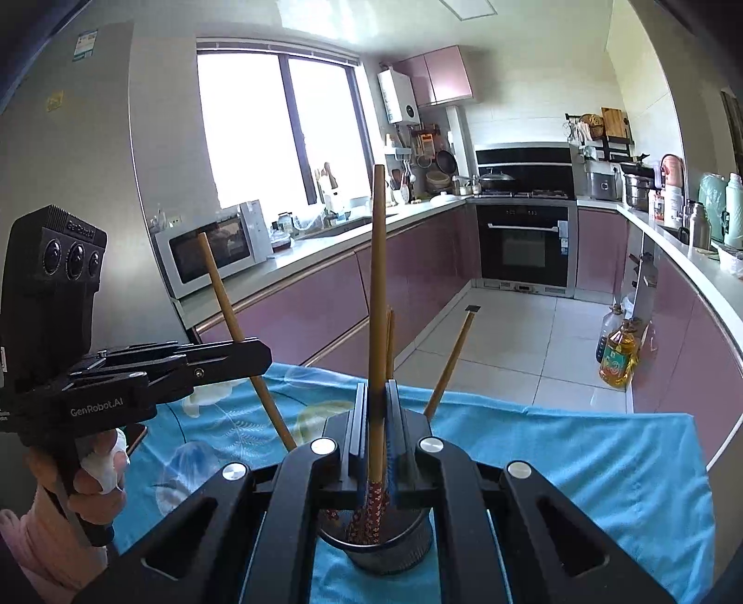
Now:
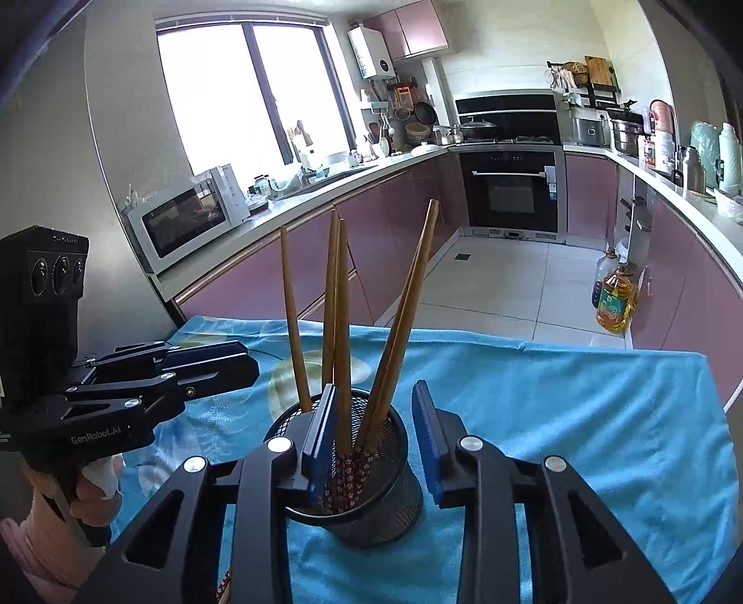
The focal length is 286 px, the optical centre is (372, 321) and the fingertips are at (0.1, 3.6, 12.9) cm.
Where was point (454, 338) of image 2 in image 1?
[465, 400]
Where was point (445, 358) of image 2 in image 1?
[457, 418]
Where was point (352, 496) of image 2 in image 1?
[376, 533]
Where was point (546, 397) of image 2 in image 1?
[543, 455]
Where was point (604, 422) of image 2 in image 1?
[592, 478]
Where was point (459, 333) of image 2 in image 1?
[470, 396]
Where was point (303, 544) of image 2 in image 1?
[326, 571]
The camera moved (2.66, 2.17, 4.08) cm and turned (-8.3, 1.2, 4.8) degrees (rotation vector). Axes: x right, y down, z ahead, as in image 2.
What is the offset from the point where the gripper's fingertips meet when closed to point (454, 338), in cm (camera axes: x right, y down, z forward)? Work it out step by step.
Same point in image 1: (465, 400)
Lens distortion: too large to triangulate
Depth ≈ 31.5 cm
Right of the camera ≈ 9.3 cm
Down from the camera ≈ 1.9 cm
From the fingertips = (right, down, depth) − fingertips = (9.3, 1.9, 31.5) − (0.1, 3.6, 12.9) = (9.2, -1.7, 18.6) cm
Would the fingertips close on that exact spot? no
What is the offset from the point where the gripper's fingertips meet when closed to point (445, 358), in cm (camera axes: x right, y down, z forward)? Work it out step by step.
Same point in image 1: (457, 418)
Lens distortion: small
Corrected for the turn = (457, 418) rotated by (8.3, -1.2, -4.8) degrees = (453, 366)
Parallax in x = 453 − 445 = 8 px, too small to triangulate
Depth ≈ 30.1 cm
Right of the camera ≈ 7.8 cm
Down from the camera ≈ 4.0 cm
From the fingertips = (right, down, depth) − fingertips = (7.8, 4.0, 30.1) − (0.1, 3.6, 12.9) = (7.7, 0.4, 17.2) cm
Would the fingertips close on that exact spot? no
